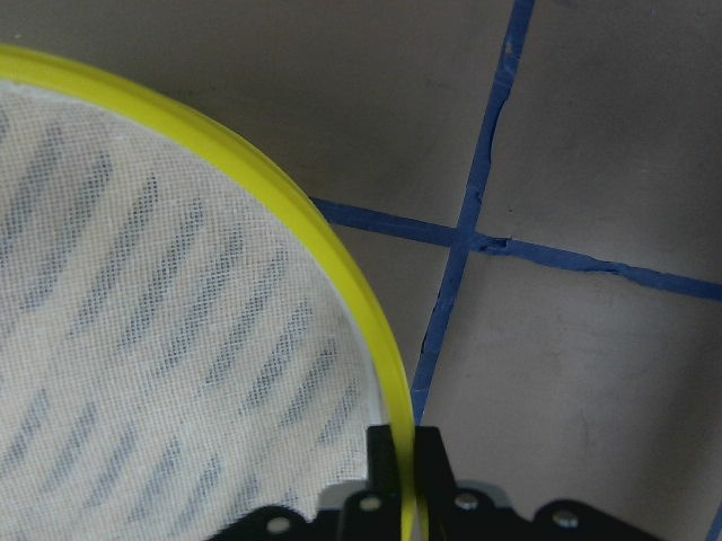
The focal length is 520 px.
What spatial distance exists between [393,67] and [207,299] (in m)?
0.139

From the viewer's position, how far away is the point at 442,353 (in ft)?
0.905

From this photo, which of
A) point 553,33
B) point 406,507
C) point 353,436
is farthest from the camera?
point 553,33

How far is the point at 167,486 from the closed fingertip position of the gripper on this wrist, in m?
0.078

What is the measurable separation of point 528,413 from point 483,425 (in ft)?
0.089

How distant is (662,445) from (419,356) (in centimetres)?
17.4

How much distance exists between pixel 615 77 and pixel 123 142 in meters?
0.229

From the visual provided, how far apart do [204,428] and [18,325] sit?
6.3 cm

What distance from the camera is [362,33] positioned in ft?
0.748

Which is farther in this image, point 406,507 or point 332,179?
point 332,179

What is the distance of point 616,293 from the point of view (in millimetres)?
287

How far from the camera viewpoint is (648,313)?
29.5cm

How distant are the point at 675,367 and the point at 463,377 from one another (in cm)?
13.3

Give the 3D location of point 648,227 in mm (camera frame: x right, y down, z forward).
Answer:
(153, -24, 281)

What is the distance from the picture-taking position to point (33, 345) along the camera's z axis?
0.511 ft

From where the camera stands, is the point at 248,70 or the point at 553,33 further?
the point at 553,33

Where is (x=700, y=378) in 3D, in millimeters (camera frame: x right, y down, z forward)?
(203, 64, 314)

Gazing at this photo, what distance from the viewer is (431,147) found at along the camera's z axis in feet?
0.810

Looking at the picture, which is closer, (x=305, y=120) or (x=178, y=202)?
(x=178, y=202)

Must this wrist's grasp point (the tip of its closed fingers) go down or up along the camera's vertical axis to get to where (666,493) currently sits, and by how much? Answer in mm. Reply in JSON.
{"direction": "down", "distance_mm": 83}

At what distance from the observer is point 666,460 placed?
0.325 meters

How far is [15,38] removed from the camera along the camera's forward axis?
0.203 metres

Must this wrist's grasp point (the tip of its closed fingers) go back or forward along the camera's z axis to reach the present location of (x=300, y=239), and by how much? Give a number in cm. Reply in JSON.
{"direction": "back", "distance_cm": 2.7}

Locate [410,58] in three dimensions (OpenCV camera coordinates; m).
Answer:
(0.021, -0.096, 0.234)

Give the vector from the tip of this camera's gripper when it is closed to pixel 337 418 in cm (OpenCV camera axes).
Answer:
(-2.0, -1.0, 0.8)

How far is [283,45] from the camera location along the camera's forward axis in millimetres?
223

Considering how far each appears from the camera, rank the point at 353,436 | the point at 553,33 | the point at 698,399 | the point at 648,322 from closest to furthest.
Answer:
the point at 353,436, the point at 553,33, the point at 648,322, the point at 698,399
